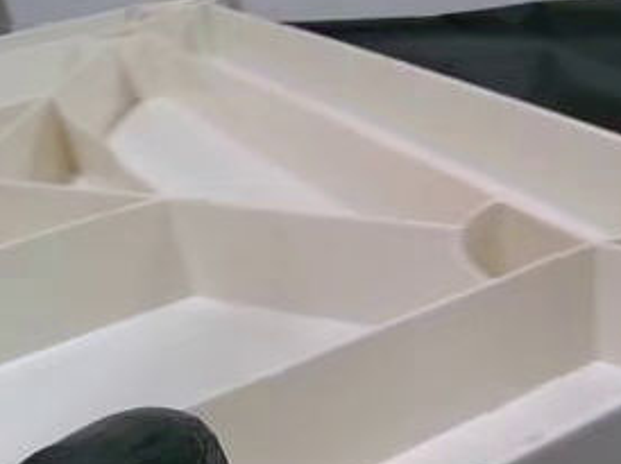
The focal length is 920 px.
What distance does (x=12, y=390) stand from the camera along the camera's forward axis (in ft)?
0.820

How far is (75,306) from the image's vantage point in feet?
0.869

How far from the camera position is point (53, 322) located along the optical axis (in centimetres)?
26.4

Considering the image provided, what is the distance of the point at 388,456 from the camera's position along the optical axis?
199 millimetres

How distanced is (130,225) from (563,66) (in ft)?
1.007

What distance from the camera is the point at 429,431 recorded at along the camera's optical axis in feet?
0.664

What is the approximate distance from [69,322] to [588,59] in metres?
0.338

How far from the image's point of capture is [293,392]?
0.183 meters

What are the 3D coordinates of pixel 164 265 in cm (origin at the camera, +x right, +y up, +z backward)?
(-4.1, -1.0, -27.2)

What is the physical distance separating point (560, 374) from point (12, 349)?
0.149 m

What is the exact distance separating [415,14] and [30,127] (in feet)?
0.968

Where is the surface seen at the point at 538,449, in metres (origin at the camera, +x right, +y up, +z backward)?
(0.038, -0.036, -0.148)

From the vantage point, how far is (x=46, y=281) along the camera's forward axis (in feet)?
0.851

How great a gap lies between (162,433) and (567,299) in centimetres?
14.3

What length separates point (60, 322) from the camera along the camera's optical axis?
0.264 metres

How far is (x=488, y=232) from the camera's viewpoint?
0.790 ft

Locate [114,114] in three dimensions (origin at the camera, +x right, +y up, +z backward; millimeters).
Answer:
(-98, 58, -490)

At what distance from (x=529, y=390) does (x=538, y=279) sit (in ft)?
0.093
